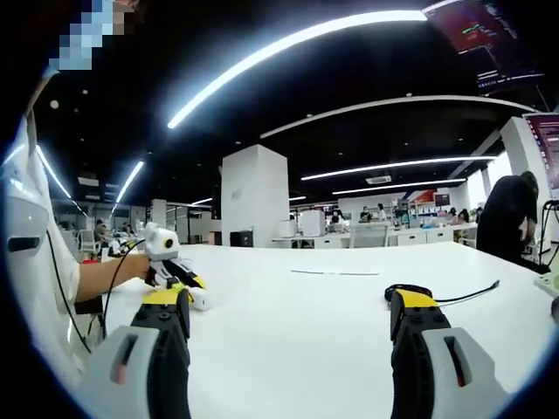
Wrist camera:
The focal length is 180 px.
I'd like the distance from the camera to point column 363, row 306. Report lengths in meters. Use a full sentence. From the look of it, point column 363, row 306 is 0.27 m from the camera.
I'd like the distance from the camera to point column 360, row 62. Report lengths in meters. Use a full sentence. Seen from the camera, point column 360, row 62 lies at a depth of 1.59 m.
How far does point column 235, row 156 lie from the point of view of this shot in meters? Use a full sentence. The camera is separated from point column 235, row 156 by 3.68 m.
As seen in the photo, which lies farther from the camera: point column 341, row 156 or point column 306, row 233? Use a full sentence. Between point column 306, row 233 and point column 341, row 156, the one that lies farther from the camera is point column 341, row 156.
